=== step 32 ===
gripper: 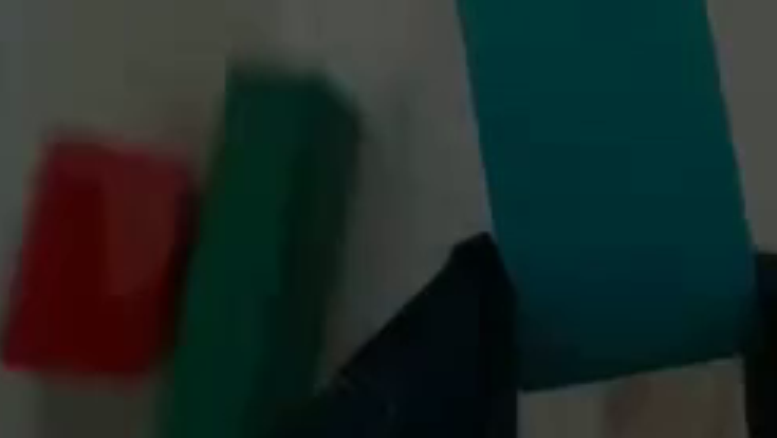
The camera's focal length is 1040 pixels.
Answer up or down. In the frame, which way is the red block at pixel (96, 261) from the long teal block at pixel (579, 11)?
Down

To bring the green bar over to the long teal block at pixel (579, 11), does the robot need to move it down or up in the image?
Up

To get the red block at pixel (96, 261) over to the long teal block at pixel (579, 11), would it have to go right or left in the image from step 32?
Right

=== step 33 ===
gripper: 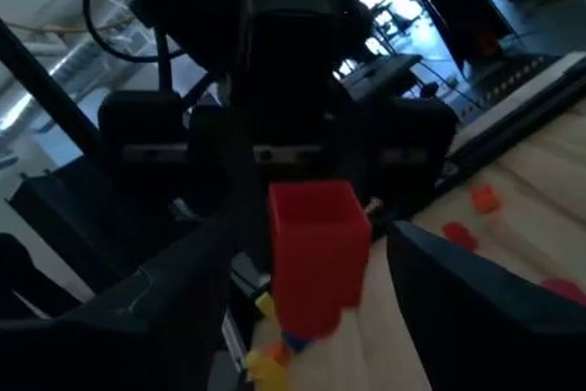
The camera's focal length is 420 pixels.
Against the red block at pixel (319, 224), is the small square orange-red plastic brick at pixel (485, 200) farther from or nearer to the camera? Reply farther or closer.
Farther

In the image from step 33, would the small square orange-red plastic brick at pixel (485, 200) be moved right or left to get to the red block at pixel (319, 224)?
Left

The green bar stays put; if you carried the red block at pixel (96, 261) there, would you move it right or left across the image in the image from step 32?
Right

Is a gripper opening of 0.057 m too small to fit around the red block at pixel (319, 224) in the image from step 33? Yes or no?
No

